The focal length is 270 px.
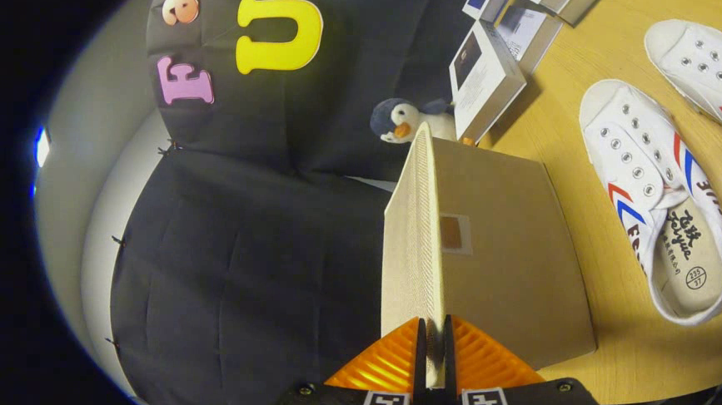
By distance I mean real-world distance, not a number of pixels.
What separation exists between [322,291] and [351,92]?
767 mm

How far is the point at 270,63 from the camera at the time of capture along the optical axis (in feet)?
2.563

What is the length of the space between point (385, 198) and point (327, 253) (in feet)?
1.171

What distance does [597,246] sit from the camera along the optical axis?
0.193m

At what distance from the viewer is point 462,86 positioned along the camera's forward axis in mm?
448

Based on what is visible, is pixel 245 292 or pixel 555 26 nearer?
pixel 555 26

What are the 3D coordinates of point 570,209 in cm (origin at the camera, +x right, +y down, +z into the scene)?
(23.0, 0.7, 24.0)

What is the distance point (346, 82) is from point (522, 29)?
2.020ft

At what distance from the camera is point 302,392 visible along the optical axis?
69 millimetres

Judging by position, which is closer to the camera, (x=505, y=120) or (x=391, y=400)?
(x=391, y=400)

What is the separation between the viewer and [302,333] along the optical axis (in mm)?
791

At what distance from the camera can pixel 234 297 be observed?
2.700 feet

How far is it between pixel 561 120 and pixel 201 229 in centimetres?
114.5

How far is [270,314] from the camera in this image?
812 millimetres

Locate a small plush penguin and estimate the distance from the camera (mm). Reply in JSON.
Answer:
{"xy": [405, 119], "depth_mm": 504}

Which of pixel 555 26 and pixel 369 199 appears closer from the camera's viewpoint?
pixel 555 26

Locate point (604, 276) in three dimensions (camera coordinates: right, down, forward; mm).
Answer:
(229, 84, 177)

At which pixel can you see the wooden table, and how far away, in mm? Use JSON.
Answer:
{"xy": [642, 352], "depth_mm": 103}

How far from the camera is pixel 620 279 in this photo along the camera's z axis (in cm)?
15.5
